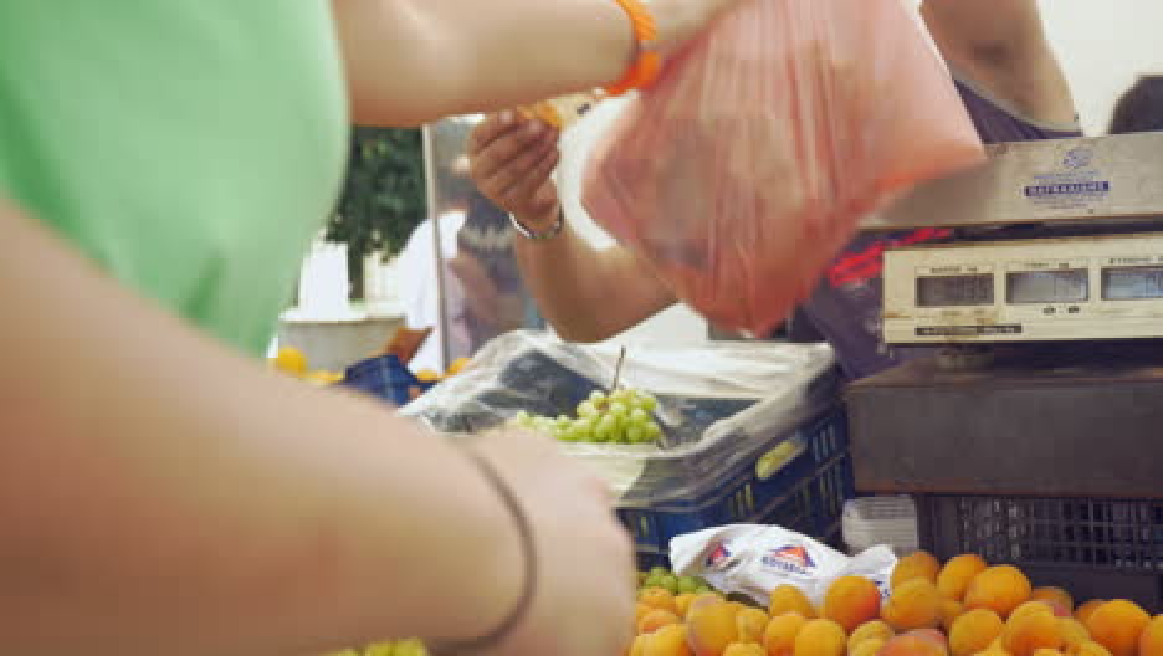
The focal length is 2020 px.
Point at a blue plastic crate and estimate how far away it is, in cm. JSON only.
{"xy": [761, 493], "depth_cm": 303.6}
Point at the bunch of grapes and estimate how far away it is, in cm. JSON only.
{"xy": [602, 418], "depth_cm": 326.1}
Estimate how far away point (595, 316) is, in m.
2.971
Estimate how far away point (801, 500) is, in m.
3.117
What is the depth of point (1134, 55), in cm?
360.1
